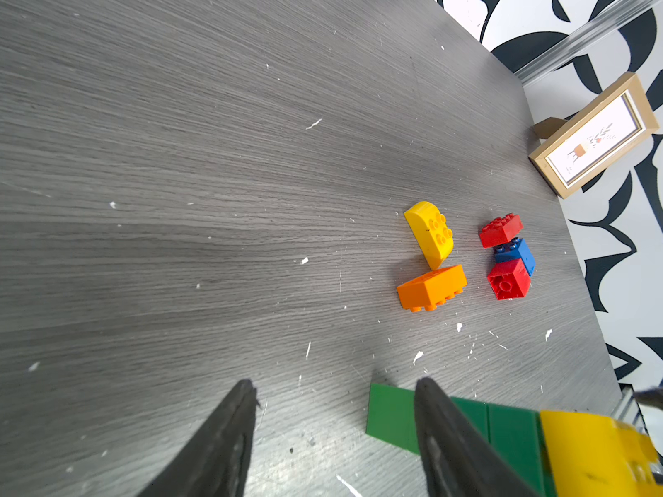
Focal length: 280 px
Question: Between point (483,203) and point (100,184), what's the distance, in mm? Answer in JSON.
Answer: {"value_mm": 430}

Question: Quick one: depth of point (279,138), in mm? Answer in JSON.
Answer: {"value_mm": 215}

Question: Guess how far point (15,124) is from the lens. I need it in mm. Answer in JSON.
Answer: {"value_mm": 128}

